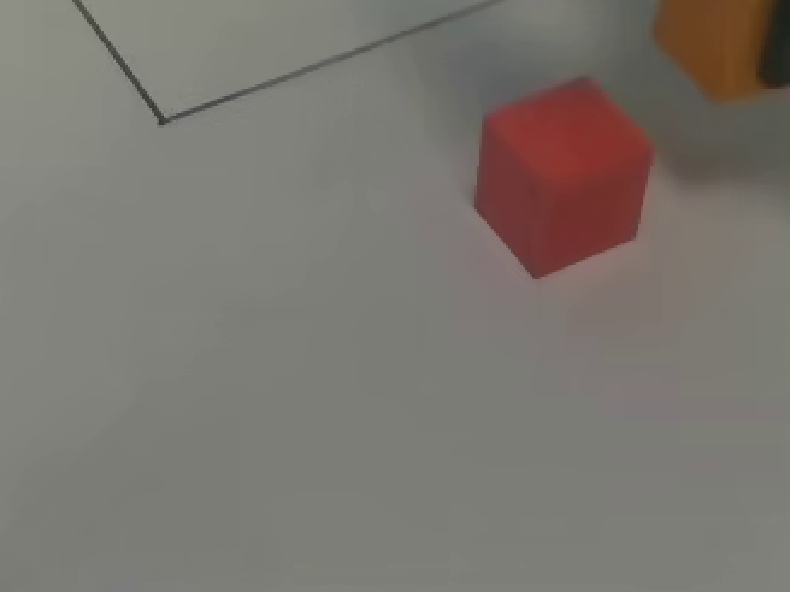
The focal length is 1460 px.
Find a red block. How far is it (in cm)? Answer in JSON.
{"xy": [564, 172], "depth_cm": 44.8}
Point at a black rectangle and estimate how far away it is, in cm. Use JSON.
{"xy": [160, 114], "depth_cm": 52.6}
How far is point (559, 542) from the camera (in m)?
0.408
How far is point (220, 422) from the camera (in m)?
0.441
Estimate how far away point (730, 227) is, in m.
0.475
